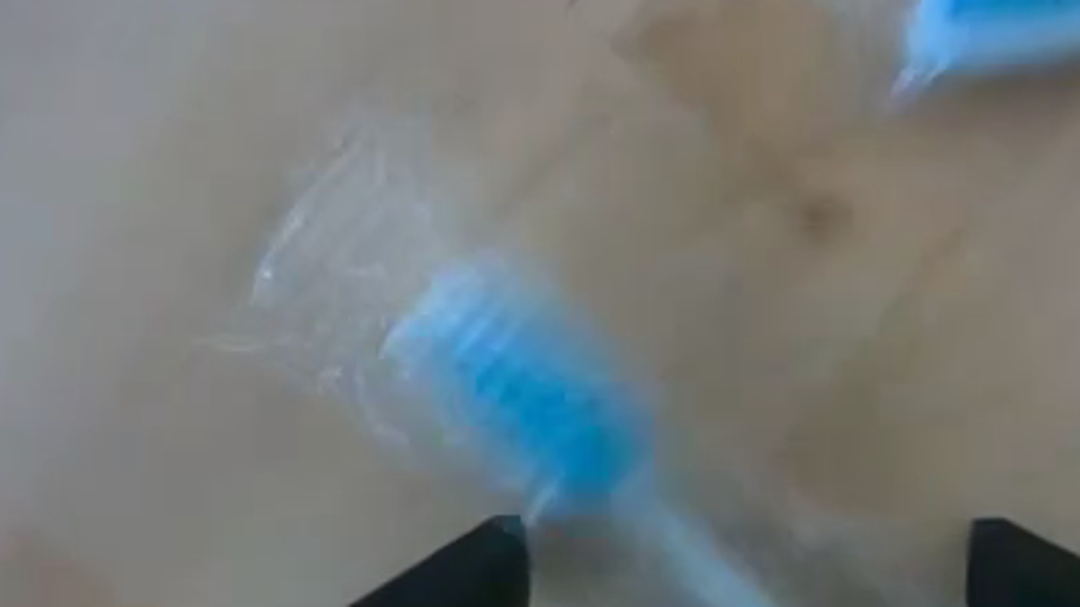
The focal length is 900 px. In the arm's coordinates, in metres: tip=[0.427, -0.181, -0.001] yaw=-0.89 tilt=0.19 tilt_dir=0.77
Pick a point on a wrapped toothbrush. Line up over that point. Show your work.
Wrapped toothbrush: at (597, 494)
Spot straight below the gripper: (745, 557)
Offset right in the image ≈ -0.016 m
Offset up in the image ≈ 0.013 m
Image right, in the arm's axes = (cos(yaw), sin(yaw)) = (cos(-0.89), sin(-0.89)) = (0.629, -0.777)
Image up, in the arm's axes = (-sin(yaw), cos(yaw)) = (0.777, 0.629)
Move = offset right × image right + offset up × image up = -0.016 × (0.629, -0.777) + 0.013 × (0.777, 0.629) = (0.000, 0.021) m
Target = tip + move = (0.427, -0.181) + (0.000, 0.021) = (0.427, -0.160) m
Length of the move = √(0.000² + 0.021²) = 0.021 m
Lined up before moving (within 0.02 m)? 0.021 ≥ 0.02, so no
